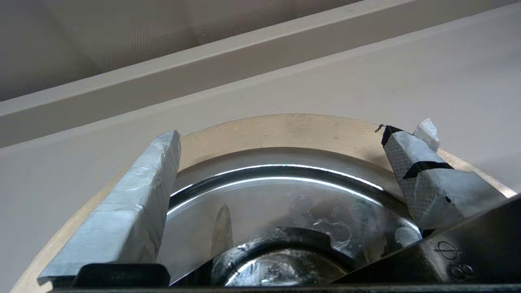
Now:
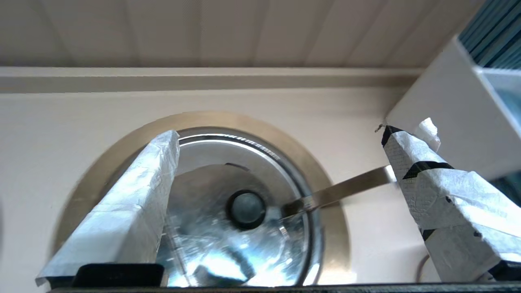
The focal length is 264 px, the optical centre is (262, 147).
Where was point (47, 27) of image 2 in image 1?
out of view
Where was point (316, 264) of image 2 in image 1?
out of view
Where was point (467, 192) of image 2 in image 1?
on the gripper
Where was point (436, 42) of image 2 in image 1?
out of view
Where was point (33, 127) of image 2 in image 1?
out of view
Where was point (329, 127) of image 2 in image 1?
[491, 96]
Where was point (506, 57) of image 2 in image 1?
out of view
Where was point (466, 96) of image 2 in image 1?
out of view
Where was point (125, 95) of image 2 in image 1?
[73, 127]
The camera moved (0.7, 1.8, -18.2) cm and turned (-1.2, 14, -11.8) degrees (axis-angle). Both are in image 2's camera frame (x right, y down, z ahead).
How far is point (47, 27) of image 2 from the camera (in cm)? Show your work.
Match in image 1: out of view, so can't triangulate
Depth by eye ≈ 26.7 cm
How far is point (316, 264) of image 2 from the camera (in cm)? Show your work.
Match in image 1: out of view, so can't triangulate
Depth by eye ≈ 27.4 cm
